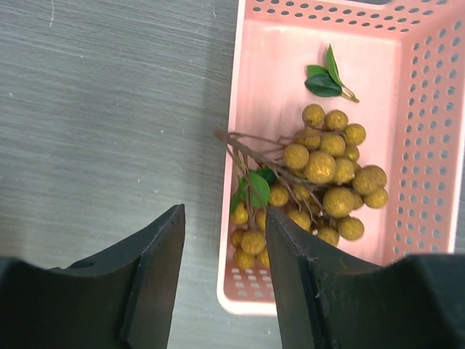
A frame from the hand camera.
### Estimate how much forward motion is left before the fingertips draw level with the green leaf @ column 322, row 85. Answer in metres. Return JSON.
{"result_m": 0.194}

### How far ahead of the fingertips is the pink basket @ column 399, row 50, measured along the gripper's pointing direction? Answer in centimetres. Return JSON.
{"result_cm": 23.7}

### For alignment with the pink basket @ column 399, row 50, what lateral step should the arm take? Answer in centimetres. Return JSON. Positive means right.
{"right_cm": 19.8}

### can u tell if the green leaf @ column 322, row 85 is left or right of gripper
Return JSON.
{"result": "right"}

